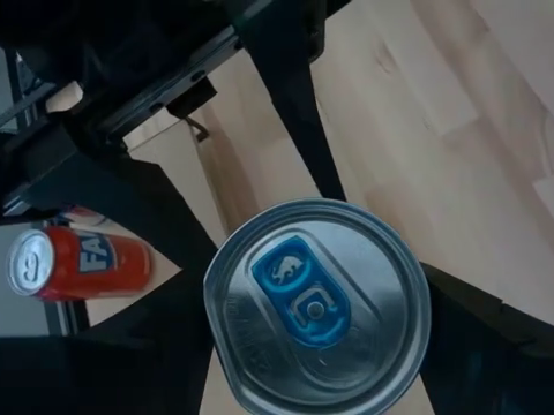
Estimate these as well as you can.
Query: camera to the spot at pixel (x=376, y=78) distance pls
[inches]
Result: about 16.6 in
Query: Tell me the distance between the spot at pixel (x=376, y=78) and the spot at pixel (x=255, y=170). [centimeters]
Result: about 17.4 cm
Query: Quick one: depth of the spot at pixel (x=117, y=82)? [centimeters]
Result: about 13.5 cm
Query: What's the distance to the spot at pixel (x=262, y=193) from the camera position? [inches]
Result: about 17.5 in
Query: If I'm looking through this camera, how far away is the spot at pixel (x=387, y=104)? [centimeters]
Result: about 41.0 cm
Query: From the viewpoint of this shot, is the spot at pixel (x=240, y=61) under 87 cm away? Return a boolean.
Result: true
